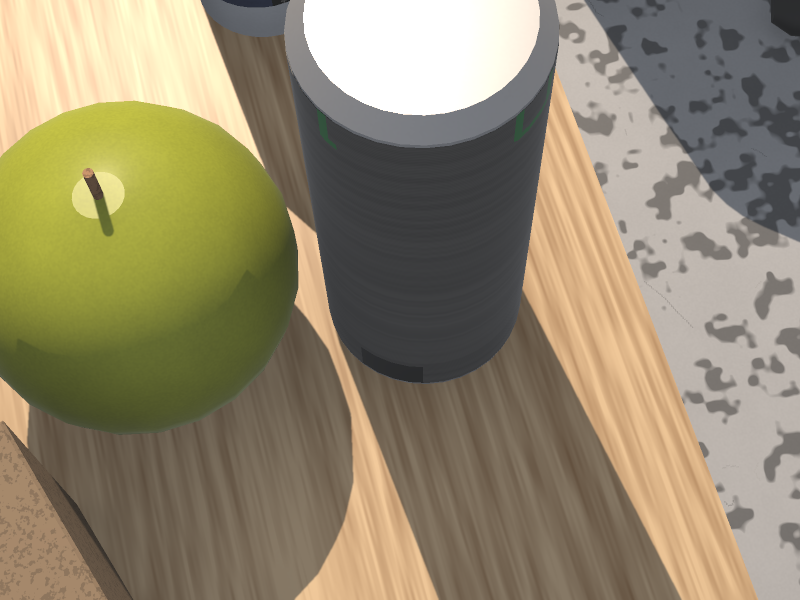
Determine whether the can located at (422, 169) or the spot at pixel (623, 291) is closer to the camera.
can located at (422, 169)

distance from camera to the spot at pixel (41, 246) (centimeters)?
30.6

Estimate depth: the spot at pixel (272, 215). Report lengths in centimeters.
32.9

